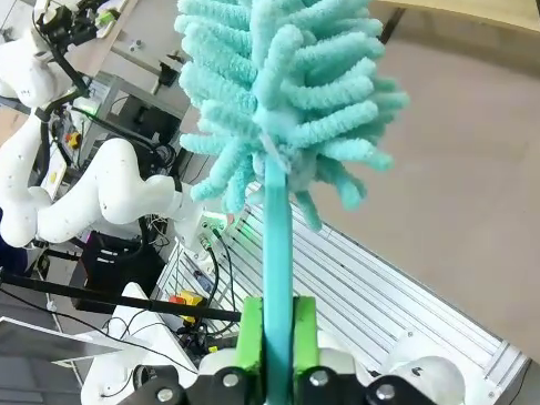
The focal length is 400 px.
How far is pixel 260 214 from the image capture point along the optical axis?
1.11m

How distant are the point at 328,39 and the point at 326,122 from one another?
3.1 cm

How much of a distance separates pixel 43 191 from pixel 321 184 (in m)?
0.80

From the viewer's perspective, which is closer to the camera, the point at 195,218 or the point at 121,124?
the point at 195,218

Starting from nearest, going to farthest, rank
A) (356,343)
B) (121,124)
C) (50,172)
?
1. (356,343)
2. (50,172)
3. (121,124)

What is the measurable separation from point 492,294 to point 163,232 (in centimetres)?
242.3

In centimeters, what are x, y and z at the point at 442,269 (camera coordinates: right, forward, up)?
(28.4, 61.0, -10.7)

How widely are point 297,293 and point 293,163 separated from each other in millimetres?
871

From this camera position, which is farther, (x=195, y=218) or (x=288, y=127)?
(x=195, y=218)

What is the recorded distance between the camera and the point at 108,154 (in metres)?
0.98

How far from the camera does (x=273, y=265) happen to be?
0.13m

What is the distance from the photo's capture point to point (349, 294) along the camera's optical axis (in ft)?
2.84

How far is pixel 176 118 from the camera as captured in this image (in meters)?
2.70

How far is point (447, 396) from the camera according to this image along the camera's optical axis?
55.2 centimetres

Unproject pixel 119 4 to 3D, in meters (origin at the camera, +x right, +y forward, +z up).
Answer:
(-0.918, 2.145, 1.226)

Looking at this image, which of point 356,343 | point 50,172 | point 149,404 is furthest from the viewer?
point 50,172

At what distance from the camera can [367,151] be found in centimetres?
11.8

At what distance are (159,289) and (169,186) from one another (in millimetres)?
462

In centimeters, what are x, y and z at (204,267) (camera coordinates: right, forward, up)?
(-19.8, 119.3, -19.8)

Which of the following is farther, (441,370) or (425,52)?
(425,52)

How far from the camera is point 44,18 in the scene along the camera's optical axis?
2.461ft

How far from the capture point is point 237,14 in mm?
121

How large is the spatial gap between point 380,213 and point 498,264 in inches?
9.38
